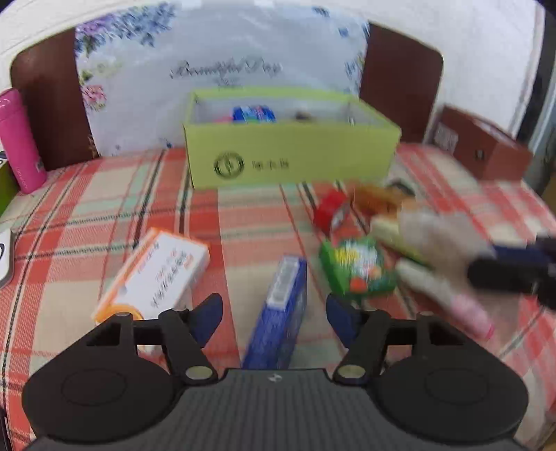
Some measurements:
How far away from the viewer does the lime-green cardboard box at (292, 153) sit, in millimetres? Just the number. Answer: 300
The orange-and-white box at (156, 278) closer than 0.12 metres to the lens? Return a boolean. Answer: false
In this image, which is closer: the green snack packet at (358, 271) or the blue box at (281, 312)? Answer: blue box
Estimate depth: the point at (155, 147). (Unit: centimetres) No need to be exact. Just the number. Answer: 40
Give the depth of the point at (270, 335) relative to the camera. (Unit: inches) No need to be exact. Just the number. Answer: 5
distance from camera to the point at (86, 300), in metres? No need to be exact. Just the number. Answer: 0.19
